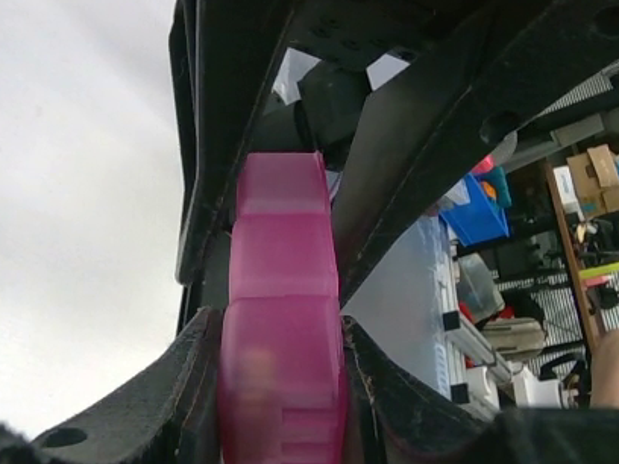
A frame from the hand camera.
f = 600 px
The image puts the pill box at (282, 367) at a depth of 10.7cm.
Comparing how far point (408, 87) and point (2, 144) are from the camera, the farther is point (2, 144).
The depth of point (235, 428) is 10.5cm.
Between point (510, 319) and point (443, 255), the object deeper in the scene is point (510, 319).
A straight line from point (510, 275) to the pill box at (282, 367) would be 434.3cm long.
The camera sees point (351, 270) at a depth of 16.2cm.
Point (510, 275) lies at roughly 420.5cm from the camera.
